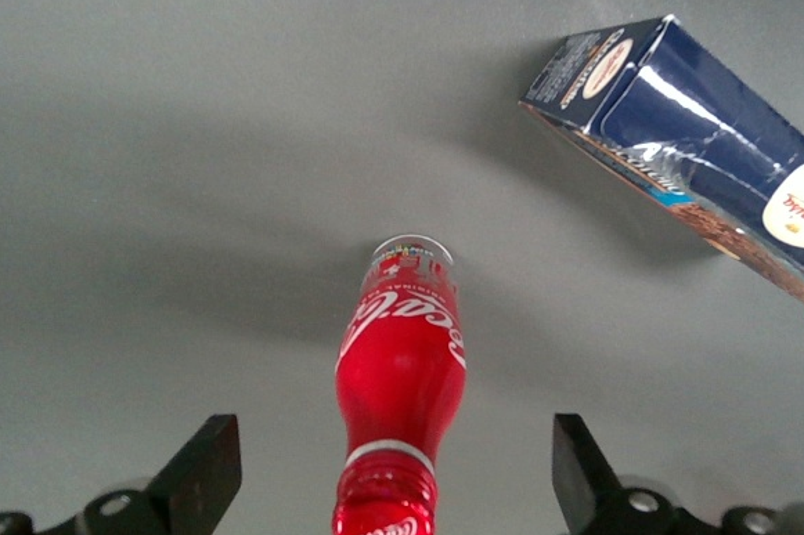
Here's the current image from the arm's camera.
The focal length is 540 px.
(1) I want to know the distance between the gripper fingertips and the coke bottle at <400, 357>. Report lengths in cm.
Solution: roughly 3.9 cm
